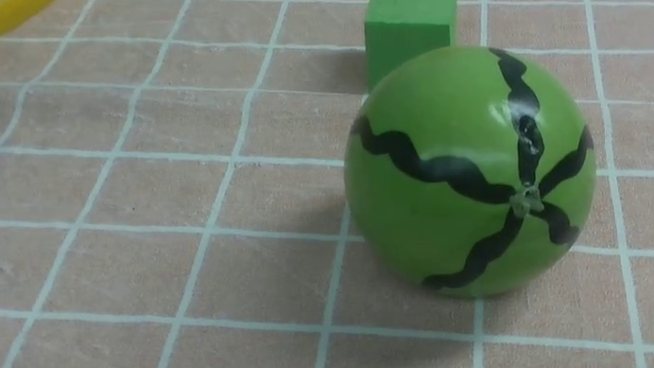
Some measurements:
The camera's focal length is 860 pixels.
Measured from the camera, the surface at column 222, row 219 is 323 millimeters away.
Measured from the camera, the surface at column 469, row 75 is 243 millimeters away.
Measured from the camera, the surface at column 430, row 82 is 246 millimeters away.
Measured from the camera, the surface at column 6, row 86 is 396 millimeters away.
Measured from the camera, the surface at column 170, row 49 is 410 millimeters away.
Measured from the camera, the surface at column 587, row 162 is 248 millimeters away.
